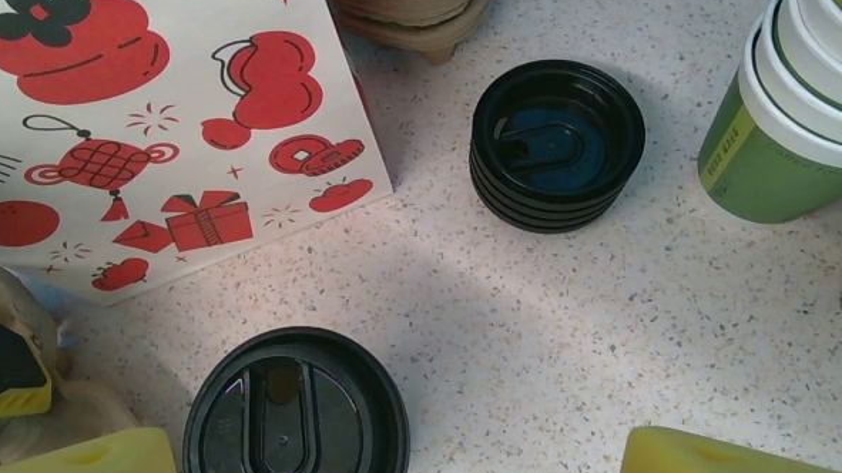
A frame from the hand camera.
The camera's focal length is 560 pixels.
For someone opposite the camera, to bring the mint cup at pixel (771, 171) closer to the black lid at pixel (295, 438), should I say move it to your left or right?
Right.
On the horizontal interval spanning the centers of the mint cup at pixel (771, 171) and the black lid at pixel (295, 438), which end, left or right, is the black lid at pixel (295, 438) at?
Left.
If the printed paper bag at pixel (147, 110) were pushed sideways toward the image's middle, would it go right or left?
Right.
